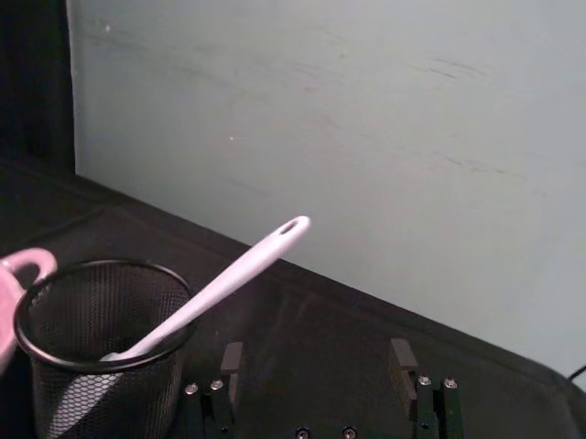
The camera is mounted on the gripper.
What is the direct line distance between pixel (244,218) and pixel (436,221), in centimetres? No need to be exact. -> The distance is about 41 centimetres.
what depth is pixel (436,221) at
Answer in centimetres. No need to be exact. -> The depth is 70 centimetres.
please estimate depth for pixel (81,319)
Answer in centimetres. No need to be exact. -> 22 centimetres or so.
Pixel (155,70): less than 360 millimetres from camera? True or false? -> False.
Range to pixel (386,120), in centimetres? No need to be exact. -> About 66 centimetres from the camera.
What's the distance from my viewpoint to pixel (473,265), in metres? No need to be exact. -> 0.71 metres.
